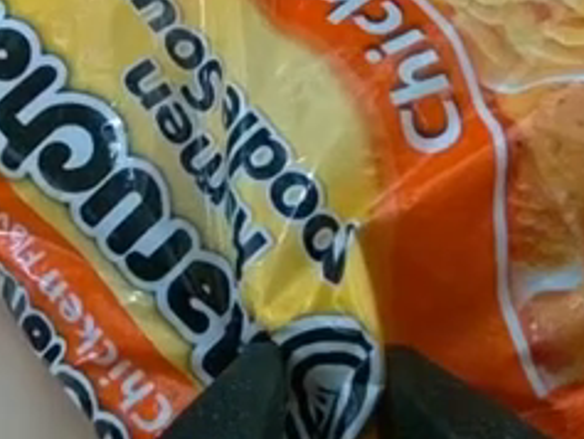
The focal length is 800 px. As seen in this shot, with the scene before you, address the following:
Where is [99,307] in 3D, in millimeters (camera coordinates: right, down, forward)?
(-27, 12, 109)

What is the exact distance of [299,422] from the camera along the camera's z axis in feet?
0.305

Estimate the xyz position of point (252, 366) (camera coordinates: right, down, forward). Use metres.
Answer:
(-0.005, 0.018, 0.096)

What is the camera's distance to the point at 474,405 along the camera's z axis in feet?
0.278

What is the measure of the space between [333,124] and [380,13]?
0.062ft

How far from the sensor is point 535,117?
10.4cm

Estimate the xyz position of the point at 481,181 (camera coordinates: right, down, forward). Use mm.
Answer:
(23, -5, 100)

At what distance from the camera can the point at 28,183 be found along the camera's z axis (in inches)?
4.46

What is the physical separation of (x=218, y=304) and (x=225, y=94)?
0.094 ft

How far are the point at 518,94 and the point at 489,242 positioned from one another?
0.020 m

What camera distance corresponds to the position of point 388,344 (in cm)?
10.0

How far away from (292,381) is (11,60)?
65 millimetres

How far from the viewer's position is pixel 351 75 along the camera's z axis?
106 millimetres

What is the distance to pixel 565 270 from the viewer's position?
106 millimetres

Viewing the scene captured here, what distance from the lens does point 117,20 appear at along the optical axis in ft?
0.391

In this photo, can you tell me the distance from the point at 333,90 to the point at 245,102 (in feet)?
0.040

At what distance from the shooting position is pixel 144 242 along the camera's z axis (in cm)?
10.8

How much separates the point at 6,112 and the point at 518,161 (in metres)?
0.072
